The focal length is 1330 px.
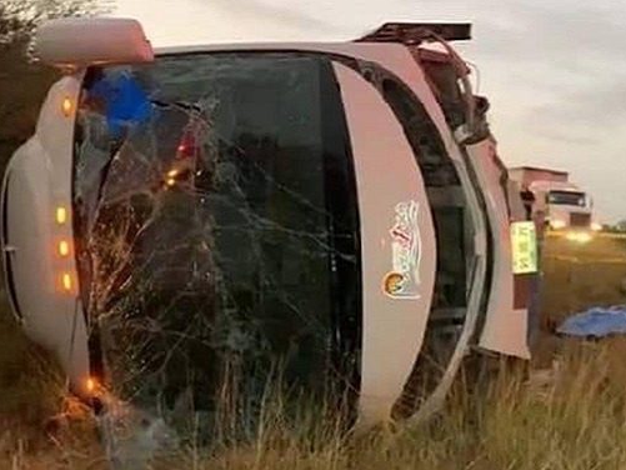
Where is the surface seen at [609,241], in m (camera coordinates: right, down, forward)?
(3.27, 0.08, 14.68)

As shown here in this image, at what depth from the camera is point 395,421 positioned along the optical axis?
15.7ft

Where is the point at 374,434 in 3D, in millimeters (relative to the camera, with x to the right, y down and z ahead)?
(217, 706, 4700)

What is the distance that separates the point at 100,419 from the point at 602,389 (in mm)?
2172

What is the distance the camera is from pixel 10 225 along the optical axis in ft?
16.5

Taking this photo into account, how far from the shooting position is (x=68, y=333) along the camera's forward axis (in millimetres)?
4817

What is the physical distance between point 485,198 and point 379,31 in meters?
1.11

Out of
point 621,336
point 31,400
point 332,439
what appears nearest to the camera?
point 332,439

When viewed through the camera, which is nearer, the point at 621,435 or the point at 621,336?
the point at 621,435

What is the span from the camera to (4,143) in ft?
30.4

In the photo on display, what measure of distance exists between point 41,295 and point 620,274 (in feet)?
25.8

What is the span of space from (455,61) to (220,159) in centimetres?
122

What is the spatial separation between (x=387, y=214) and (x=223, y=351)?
0.76 m

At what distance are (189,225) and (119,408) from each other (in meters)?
0.70

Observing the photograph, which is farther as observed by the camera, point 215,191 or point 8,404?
point 8,404

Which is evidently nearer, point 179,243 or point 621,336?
point 179,243

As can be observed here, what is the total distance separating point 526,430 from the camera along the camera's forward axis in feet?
15.9

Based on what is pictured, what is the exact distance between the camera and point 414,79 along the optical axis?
514 cm

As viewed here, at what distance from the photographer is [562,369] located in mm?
5808

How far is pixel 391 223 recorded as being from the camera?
4.73m

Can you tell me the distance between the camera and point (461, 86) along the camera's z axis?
5469 mm

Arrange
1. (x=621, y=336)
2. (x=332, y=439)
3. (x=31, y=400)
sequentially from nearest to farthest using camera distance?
(x=332, y=439), (x=31, y=400), (x=621, y=336)

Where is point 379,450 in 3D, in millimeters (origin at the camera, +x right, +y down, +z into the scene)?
(229, 745, 4587)
